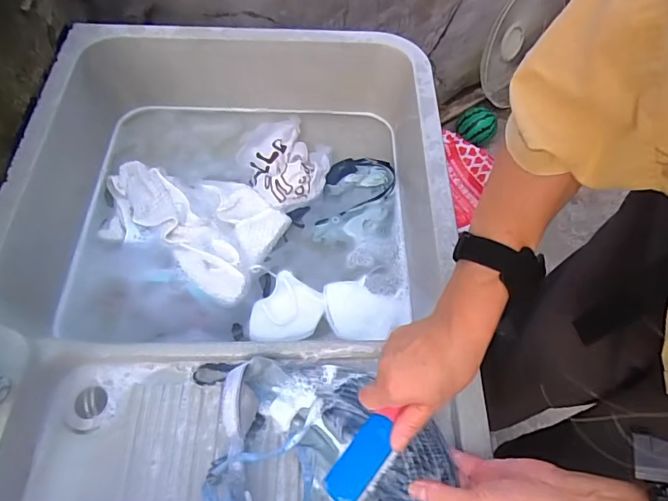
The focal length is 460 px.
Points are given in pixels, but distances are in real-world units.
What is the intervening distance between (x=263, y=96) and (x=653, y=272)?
2.146ft

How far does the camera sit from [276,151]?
79.2 centimetres

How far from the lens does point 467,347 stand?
0.372 meters

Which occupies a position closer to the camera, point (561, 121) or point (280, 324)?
point (561, 121)

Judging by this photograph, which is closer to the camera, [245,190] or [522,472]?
[522,472]

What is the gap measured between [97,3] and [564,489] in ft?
3.071

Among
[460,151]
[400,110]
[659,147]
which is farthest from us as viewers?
[460,151]

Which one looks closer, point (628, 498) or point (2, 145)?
point (628, 498)

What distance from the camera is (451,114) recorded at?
1.893 metres

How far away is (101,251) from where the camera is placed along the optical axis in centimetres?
69.3

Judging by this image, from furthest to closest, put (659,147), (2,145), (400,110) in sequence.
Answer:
(400,110), (2,145), (659,147)

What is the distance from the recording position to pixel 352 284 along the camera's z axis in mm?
686

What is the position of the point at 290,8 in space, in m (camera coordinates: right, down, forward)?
(-0.104, -0.580, 1.111)

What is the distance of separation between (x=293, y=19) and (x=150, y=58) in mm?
484

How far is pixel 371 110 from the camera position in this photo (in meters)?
0.858

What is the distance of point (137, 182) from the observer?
29.72 inches

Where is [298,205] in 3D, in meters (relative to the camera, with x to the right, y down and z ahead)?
(-0.057, -0.074, 0.757)

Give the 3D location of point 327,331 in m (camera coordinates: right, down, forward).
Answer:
(-0.009, 0.114, 0.647)

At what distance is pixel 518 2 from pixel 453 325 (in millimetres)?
1818

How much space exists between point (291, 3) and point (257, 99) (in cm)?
41.8

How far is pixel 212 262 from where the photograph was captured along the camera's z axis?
2.252 ft

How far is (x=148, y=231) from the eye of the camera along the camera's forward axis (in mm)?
711

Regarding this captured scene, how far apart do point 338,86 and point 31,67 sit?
0.461m
